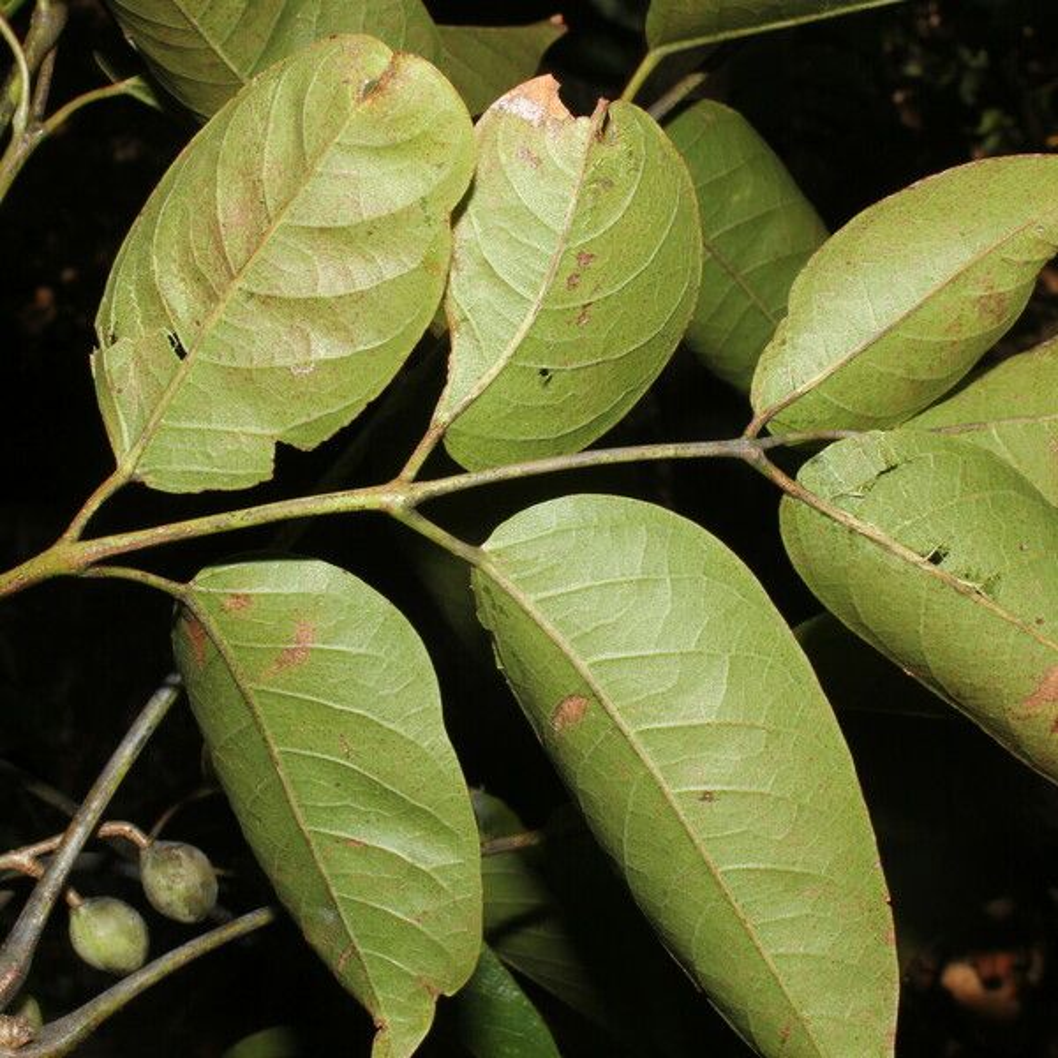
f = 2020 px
> To pick up the green fruit seen at (178,880), how wide is it across?
[A] 2.7 cm
[B] 5.8 cm
[C] 1.2 cm
[D] 12.6 cm
[C]
> What's the biggest dimension of the green leaf seen at (341,776)?
[A] 7.4 cm
[B] 4.9 cm
[A]
> If you stretched a string from the green fruit seen at (178,880) straight to the green leaf seen at (341,776), how long would it be?
[A] 11.0 cm
[B] 5.5 cm
[C] 21.8 cm
[B]
